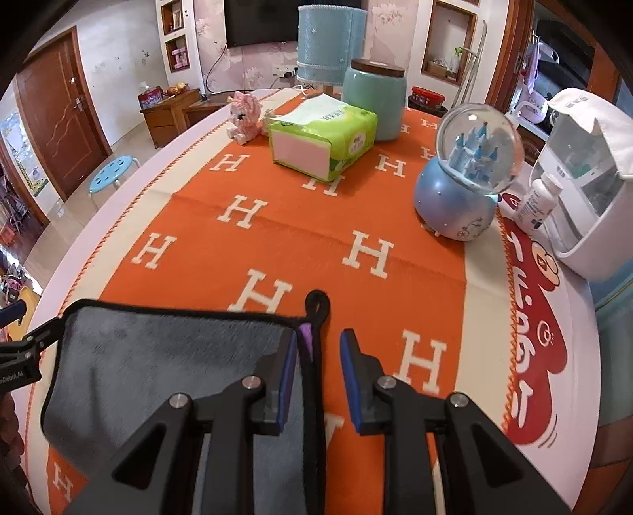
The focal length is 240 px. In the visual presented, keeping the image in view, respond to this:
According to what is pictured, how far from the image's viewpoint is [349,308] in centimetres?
20.3

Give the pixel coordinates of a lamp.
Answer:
(330, 44)

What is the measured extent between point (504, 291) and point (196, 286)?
0.328m

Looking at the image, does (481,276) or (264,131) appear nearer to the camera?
(481,276)

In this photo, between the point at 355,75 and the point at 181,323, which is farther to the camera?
the point at 355,75

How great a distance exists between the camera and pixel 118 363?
0.153m

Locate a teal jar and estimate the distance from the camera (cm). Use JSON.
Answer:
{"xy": [373, 103], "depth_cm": 29.6}

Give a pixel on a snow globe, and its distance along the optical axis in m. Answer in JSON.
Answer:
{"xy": [467, 170], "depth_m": 0.192}

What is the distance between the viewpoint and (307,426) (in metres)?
0.142

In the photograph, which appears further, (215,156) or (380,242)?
(215,156)

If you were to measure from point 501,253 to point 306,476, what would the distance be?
317mm

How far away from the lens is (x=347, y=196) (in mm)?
279

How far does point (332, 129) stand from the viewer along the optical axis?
25.3 cm

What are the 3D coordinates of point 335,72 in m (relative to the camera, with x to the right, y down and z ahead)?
(0.033, -0.379, 0.344)

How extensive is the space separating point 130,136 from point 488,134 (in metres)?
3.693

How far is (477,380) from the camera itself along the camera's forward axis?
0.167 m

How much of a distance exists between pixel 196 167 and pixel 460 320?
0.400 metres

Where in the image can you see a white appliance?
[590, 182]

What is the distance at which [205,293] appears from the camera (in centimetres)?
20.6

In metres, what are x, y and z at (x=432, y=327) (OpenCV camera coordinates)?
(0.101, 0.049, 0.194)

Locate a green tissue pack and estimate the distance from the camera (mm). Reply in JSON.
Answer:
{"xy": [323, 136], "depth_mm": 244}

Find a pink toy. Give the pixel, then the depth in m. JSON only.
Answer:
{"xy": [243, 115], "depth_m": 0.314}

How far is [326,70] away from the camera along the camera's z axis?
0.341 meters
